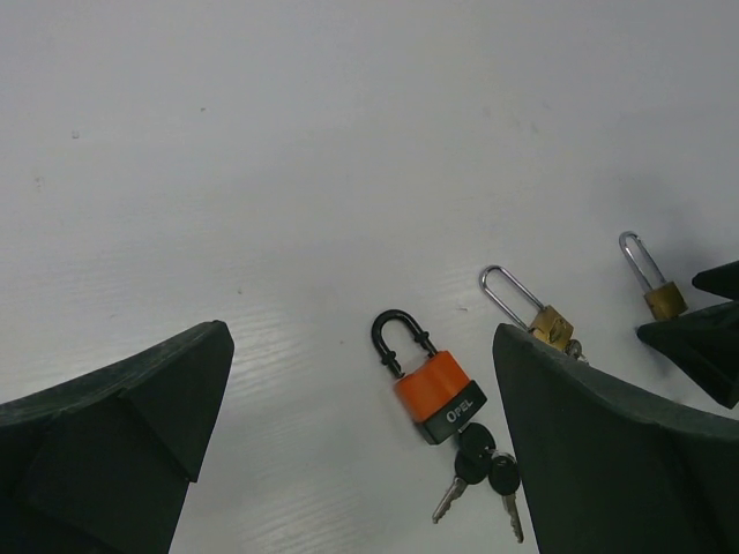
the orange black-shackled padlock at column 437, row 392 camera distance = 276 millimeters
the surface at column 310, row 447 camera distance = 265 millimeters
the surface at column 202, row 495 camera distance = 242 millimeters
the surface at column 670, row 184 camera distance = 421 millimeters
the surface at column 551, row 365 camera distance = 103 millimeters
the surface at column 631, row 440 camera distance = 69 millimeters
